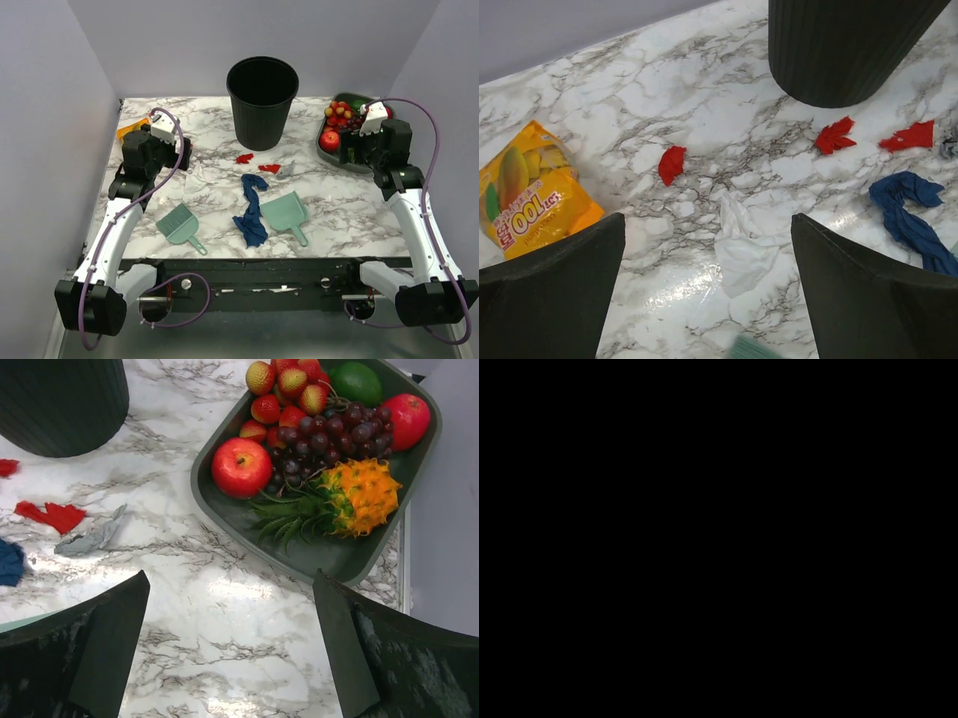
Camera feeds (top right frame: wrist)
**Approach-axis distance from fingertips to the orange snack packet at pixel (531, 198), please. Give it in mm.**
116 mm more.

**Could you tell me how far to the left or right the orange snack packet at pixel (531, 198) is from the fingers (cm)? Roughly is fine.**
21 cm to the left.

